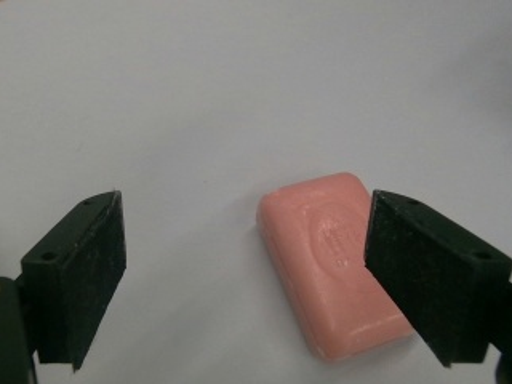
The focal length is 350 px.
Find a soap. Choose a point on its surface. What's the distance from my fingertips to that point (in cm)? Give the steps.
Where the fingertips would meet: pixel (239, 215), depth ~ 11.4 cm
Soap: pixel (335, 264), depth ~ 14.3 cm
Forward = object depth - fingertip depth = 14.3 - 11.4 = 2.9 cm
Right of the fingertips ~ 4.2 cm
Down from the fingertips ~ 2.2 cm
Straight-line distance = sqrt(forward**2 + right**2 + down**2) = sqrt(2.9**2 + 4.2**2 + 2.2**2) = 5.6 cm
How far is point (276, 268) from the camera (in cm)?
16.8
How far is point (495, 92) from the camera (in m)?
0.246
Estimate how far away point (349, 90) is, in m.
0.245
